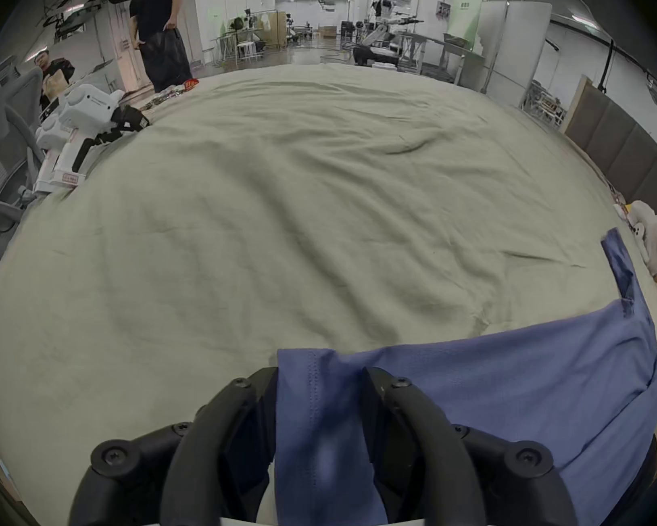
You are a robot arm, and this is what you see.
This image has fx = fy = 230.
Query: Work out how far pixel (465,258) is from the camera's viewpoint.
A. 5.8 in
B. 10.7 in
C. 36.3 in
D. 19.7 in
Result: A. 5.8 in
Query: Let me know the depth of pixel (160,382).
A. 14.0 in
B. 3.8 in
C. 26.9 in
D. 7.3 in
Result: B. 3.8 in
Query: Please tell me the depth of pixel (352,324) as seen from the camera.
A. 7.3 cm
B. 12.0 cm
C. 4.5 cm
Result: B. 12.0 cm
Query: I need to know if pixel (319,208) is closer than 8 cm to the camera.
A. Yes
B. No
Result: B. No
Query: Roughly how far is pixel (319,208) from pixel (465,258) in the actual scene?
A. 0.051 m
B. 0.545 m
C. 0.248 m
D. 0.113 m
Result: D. 0.113 m
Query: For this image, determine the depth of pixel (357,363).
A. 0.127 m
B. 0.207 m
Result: A. 0.127 m
